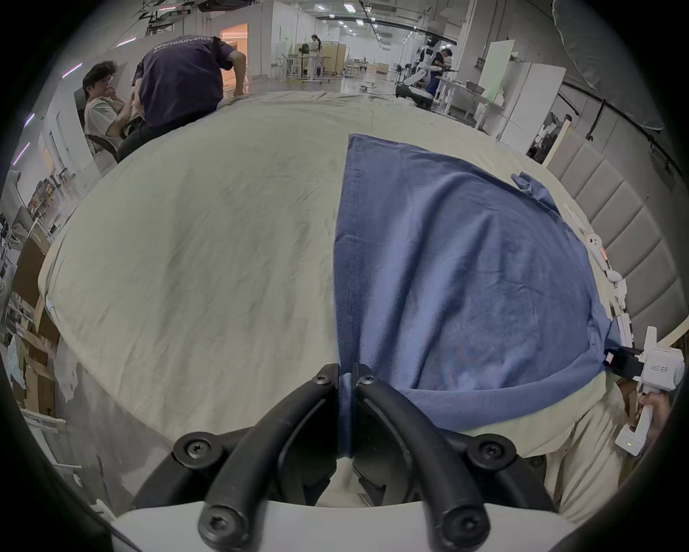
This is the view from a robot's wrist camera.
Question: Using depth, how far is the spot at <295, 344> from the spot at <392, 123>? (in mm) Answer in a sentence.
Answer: The estimated distance from the spot at <392, 123> to the spot at <295, 344> is 592 mm.

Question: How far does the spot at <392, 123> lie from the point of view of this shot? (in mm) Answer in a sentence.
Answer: The depth of the spot at <392, 123> is 455 mm.

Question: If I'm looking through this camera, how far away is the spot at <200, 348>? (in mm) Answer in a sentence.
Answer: The camera's distance to the spot at <200, 348> comes out to 139 mm.

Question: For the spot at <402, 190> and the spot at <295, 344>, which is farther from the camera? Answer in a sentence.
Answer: Comparing the spot at <295, 344> and the spot at <402, 190>, the more distant object is the spot at <402, 190>.

